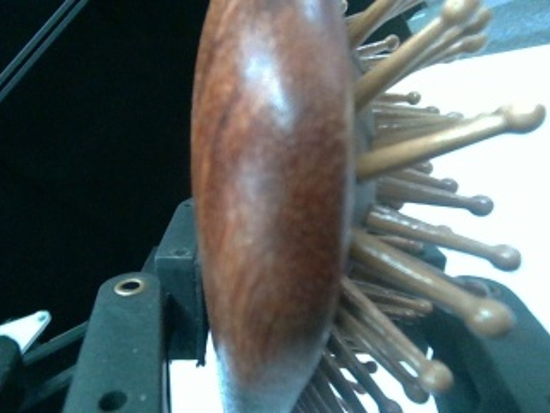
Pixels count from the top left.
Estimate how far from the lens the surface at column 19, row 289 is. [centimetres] 103.3 centimetres
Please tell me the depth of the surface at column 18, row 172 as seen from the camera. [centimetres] 96.6 centimetres
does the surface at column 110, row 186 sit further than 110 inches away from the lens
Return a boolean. false
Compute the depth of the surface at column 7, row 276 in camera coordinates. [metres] 1.005 metres
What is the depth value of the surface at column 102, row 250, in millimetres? 1154 millimetres
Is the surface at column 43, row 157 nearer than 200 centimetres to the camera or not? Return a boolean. true
